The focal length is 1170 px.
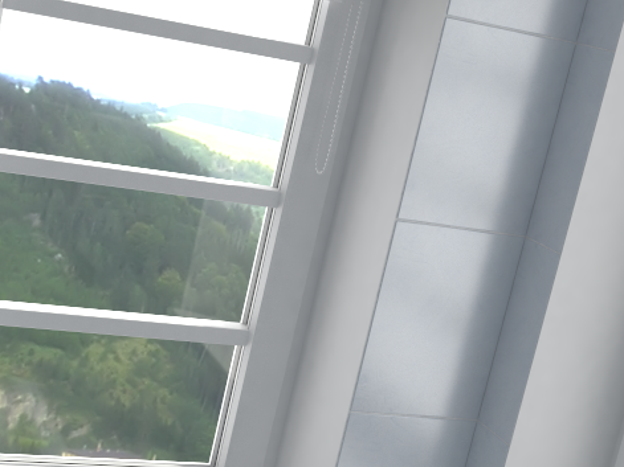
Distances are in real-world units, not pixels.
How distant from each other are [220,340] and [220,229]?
0.20m

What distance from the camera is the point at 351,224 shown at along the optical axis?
6.67 ft

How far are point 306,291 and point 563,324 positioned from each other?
17.6 inches

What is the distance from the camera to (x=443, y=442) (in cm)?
207

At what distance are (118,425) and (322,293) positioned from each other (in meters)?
0.42

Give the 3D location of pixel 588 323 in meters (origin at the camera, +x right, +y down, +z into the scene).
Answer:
(0.45, 0.15, 2.00)

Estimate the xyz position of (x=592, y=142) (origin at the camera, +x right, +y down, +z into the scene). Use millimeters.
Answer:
(442, -146, 1899)

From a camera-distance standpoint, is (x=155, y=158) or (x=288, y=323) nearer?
(x=155, y=158)

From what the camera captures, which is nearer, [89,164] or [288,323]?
[89,164]

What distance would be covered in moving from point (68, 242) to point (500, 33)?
78 centimetres

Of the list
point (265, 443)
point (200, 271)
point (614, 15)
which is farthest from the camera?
point (265, 443)

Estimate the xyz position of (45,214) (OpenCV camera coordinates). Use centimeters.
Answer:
(-43, -3, 188)

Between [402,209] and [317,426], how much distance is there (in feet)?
1.40

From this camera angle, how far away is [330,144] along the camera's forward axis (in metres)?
1.97

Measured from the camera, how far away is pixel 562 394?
202cm

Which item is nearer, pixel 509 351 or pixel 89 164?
pixel 89 164

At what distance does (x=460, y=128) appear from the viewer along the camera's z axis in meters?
1.91

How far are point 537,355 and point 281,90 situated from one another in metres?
0.61

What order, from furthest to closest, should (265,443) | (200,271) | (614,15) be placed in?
(265,443) → (200,271) → (614,15)

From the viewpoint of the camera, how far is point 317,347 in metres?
2.10

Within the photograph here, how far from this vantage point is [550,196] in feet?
6.47

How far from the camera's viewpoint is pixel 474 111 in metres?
1.91

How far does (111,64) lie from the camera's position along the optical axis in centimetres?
185
